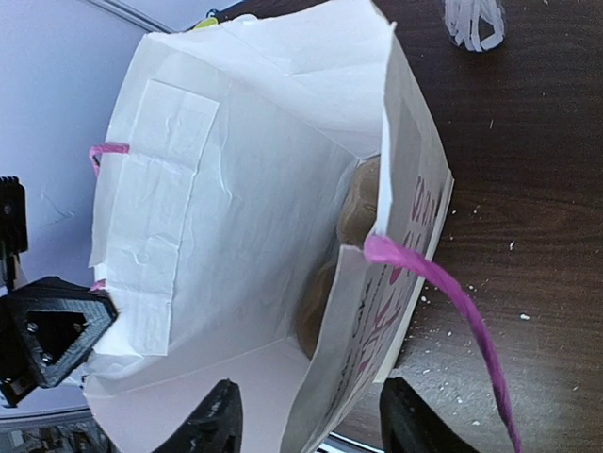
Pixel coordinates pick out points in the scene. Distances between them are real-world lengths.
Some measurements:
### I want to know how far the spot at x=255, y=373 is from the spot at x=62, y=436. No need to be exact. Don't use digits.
One thousand two hundred thirty-seven millimetres

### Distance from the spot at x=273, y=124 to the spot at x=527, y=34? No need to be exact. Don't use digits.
Three hundred thirteen millimetres

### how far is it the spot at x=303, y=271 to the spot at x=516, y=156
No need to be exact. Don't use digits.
Two hundred forty millimetres

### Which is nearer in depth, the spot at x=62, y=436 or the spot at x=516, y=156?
The spot at x=516, y=156

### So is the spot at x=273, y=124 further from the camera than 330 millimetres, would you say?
No

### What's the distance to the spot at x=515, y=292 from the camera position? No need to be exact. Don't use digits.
Two hundred forty-nine millimetres

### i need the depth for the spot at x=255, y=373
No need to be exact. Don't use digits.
Two hundred forty millimetres

